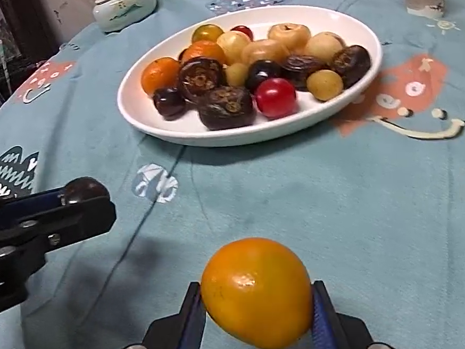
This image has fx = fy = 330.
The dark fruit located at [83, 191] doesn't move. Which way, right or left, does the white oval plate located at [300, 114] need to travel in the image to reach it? left
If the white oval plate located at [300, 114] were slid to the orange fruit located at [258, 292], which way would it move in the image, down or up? down
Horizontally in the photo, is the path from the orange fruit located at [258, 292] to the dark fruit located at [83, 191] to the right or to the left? left
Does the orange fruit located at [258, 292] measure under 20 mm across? no
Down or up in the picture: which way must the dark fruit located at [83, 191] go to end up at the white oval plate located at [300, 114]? up
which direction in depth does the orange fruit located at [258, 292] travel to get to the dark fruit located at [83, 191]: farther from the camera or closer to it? farther
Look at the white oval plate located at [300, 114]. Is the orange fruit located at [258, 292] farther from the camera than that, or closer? closer
